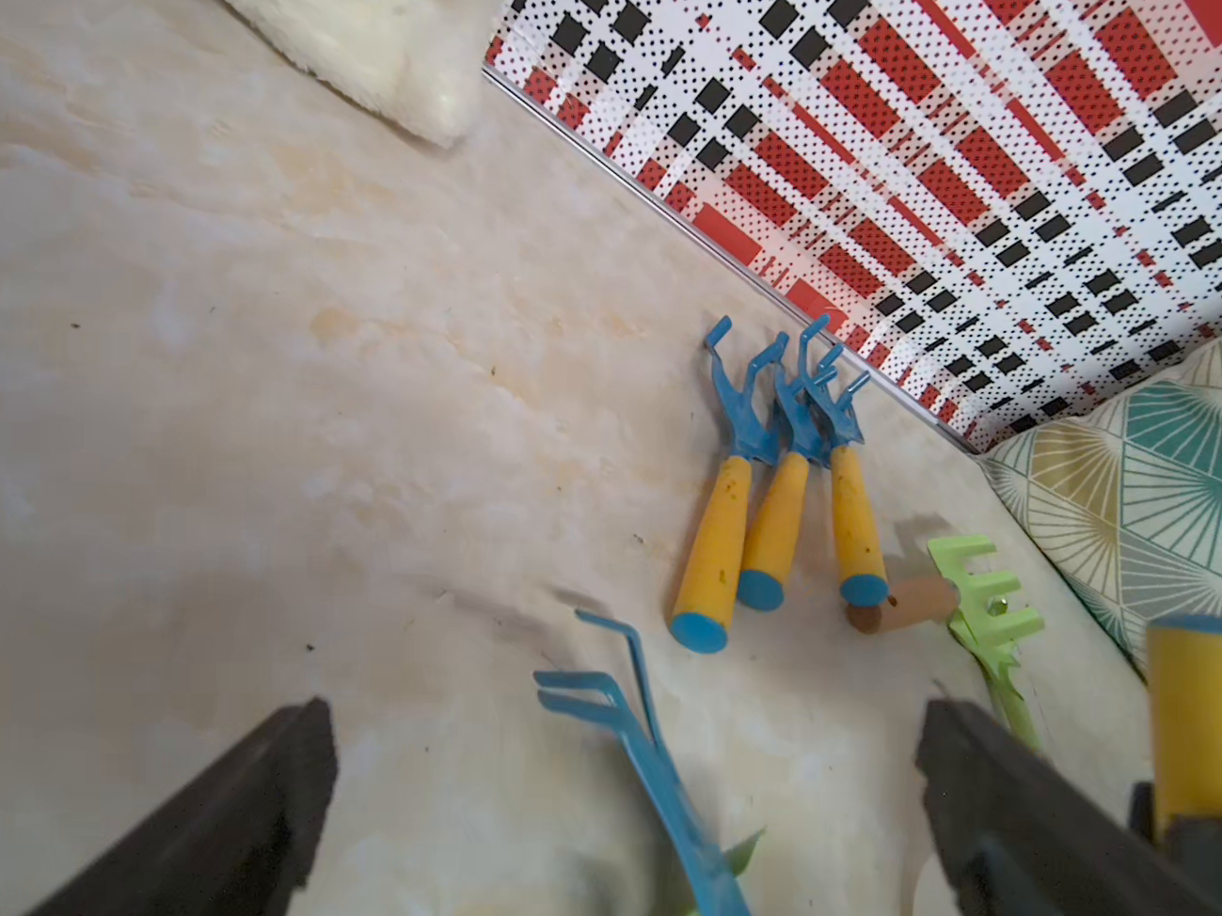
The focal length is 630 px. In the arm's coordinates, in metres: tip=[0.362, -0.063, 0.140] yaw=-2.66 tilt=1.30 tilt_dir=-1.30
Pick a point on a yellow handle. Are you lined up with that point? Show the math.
Yellow handle: at (709, 578)
Where the gripper would land if lowered straight down: (335, 862)
Gap right in the image ≈ 0.126 m
Gap up in the image ≈ 0.105 m
Image right, in the arm's axes = (cos(yaw), sin(yaw)) = (cos(-2.66), sin(-2.66)) = (-0.886, -0.463)
Image up, in the arm's axes = (-sin(yaw), cos(yaw)) = (0.463, -0.886)
Move = gap right × image right + gap up × image up = 0.126 × (-0.886, -0.463) + 0.105 × (0.463, -0.886) = (-0.063, -0.151) m
Target = tip + move = (0.362, -0.063) + (-0.063, -0.151) = (0.299, -0.214) m
Length of the move = √((-0.063)² + (-0.151)²) = 0.164 m
Lined up (within 0.02 m)? 0.164 ≥ 0.02, so no
